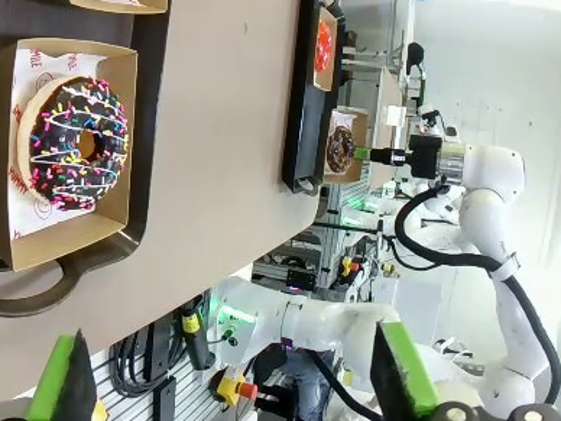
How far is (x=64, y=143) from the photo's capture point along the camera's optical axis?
0.319 metres

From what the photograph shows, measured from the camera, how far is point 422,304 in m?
2.740

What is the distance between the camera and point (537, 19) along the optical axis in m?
4.136

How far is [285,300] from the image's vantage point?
1141mm

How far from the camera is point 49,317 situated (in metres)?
0.388

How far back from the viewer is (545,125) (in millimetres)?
4285

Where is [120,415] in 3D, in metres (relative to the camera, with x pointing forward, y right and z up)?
(0.805, -0.260, -0.349)

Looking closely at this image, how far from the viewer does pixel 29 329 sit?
14.45 inches

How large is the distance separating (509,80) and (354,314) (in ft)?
13.146

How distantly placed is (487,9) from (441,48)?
585mm

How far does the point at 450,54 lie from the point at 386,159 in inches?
155.09

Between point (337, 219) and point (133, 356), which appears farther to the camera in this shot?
point (337, 219)

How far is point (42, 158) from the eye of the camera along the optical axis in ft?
1.009

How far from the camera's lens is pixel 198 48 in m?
0.553

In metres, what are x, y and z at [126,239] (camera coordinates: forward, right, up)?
(0.440, -0.133, -0.026)

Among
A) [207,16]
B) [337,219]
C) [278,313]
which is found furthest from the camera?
[337,219]

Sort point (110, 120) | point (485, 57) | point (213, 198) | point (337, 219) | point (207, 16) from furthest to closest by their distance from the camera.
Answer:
point (485, 57), point (337, 219), point (213, 198), point (207, 16), point (110, 120)

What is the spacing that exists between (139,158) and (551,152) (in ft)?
15.300

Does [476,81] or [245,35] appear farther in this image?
[476,81]

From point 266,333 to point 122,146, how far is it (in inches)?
32.42

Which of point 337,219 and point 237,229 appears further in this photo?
point 337,219

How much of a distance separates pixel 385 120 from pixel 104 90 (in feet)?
8.348

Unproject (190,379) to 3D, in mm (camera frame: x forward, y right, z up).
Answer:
(1064, -186, -362)
